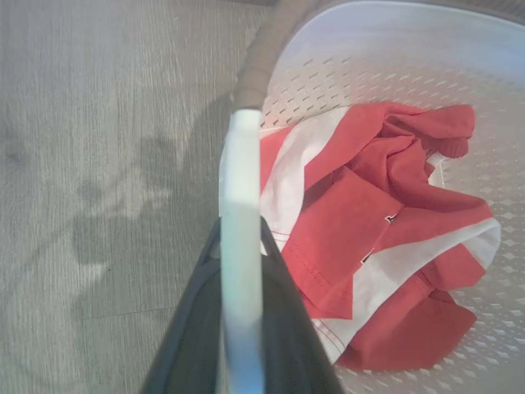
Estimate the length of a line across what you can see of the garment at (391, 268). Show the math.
Real size ~ 19.9 cm
Edge pixels: (353, 105), (415, 367)
Size in pixels = sqrt((415 - 353)**2 + (367 - 105)**2) = 269 px
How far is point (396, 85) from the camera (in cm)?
19.2
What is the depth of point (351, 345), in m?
0.189
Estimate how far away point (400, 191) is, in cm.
18.9
